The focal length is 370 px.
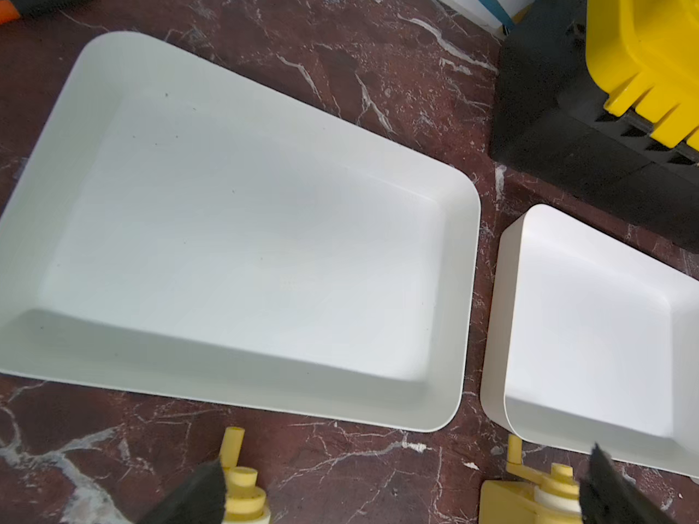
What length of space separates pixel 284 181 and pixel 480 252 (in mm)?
180

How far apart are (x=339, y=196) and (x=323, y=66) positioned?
11.0cm

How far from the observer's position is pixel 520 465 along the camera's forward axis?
0.865 ft

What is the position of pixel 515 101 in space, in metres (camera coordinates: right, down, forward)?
(0.155, -0.139, 0.324)

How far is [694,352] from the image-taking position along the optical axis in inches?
13.75

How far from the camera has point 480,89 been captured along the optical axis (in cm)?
36.8

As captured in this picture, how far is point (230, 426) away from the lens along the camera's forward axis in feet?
0.810

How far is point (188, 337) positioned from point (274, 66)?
0.204 metres

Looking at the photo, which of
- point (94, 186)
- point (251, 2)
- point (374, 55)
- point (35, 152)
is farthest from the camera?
point (374, 55)

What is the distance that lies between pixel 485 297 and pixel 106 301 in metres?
0.278

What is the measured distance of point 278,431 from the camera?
25.3cm

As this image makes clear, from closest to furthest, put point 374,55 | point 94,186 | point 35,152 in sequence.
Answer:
point 35,152, point 94,186, point 374,55

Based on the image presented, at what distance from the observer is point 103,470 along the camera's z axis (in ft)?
0.744

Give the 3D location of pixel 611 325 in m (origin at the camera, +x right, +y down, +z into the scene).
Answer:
(0.277, 0.063, 0.351)

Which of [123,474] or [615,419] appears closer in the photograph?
[123,474]

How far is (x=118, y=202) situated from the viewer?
256 millimetres

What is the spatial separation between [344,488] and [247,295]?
0.143 metres

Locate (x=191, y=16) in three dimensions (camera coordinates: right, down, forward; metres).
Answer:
(-0.115, -0.172, 0.297)

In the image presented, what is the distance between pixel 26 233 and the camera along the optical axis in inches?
8.60

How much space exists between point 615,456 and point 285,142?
1.184 feet

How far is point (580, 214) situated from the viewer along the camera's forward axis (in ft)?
1.224

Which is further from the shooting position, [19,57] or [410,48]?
[410,48]
